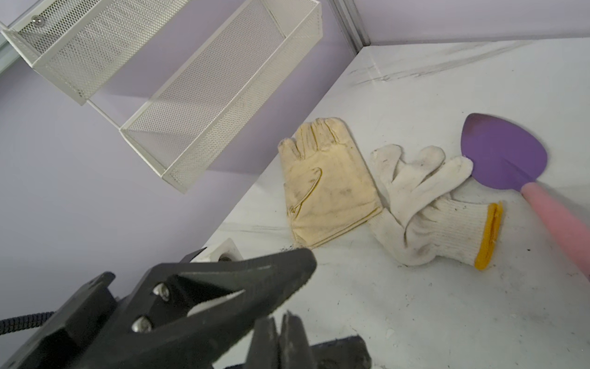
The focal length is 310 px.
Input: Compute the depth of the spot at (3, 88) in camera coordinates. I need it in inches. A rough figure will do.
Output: Roughly 15in from the viewpoint.
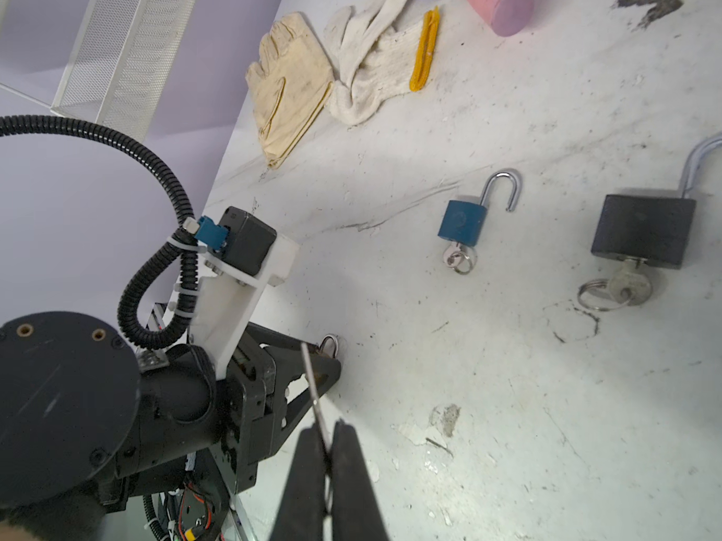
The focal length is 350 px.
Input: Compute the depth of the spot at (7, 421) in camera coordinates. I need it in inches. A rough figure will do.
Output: Roughly 4in from the viewpoint.
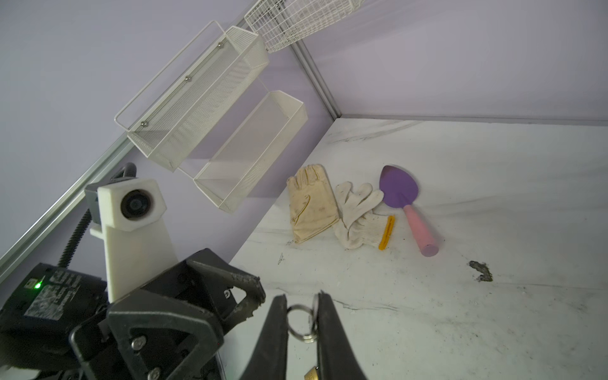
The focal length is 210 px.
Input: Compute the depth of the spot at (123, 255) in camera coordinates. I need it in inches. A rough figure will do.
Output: Roughly 6in from the viewpoint.
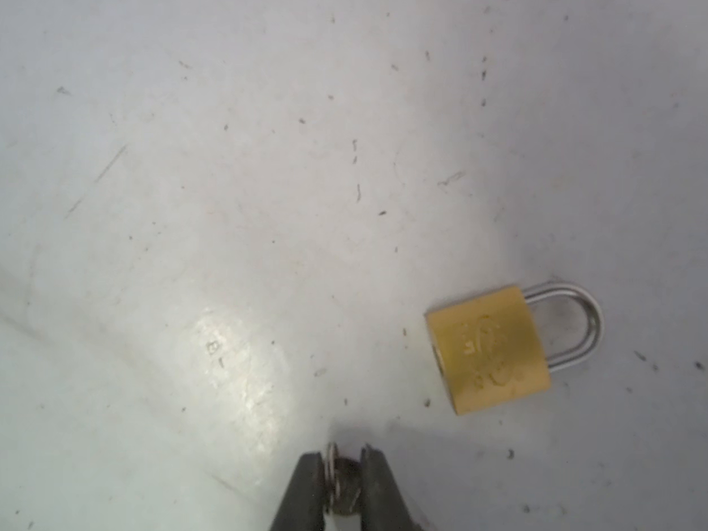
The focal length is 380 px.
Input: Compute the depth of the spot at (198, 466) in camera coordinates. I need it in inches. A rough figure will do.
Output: Roughly 4in from the viewpoint.
